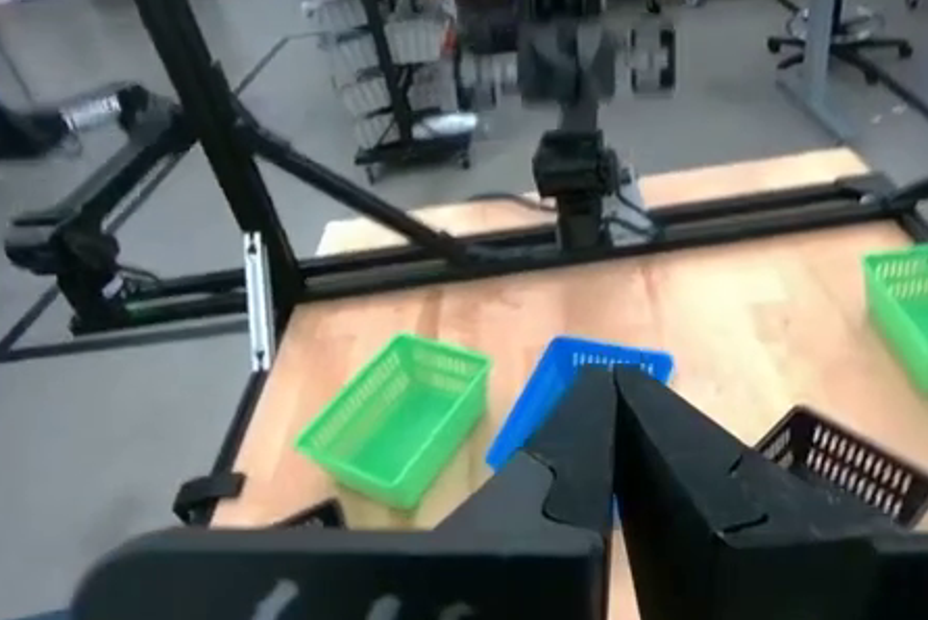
the green basket at x=384, y=437 width (real)	154 millimetres.
the black basket at x=828, y=458 vs the green basket at x=384, y=437 closest	The black basket.
